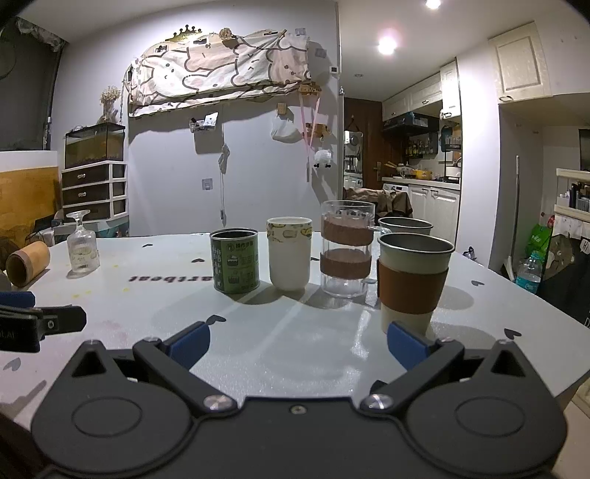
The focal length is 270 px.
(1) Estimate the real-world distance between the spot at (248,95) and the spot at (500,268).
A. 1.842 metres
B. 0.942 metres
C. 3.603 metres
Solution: A.
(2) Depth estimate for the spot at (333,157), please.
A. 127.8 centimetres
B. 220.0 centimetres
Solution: A.
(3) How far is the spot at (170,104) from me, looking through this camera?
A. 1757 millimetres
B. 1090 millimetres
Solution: B.
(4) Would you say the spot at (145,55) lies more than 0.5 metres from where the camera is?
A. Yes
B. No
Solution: A.
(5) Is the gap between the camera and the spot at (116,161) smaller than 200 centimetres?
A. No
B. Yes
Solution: B.
